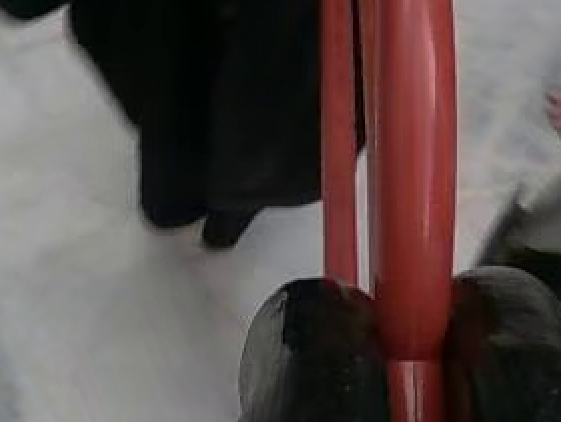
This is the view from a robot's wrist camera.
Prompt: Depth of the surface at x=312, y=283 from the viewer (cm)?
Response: about 9.0 centimetres

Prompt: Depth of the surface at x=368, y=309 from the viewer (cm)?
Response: about 8.4 centimetres

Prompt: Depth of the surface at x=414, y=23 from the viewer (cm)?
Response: about 8.7 centimetres

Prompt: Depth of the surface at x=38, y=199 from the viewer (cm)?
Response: about 76.8 centimetres

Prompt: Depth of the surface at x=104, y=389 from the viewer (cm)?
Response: about 73.2 centimetres

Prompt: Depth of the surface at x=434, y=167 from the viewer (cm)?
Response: about 8.6 centimetres

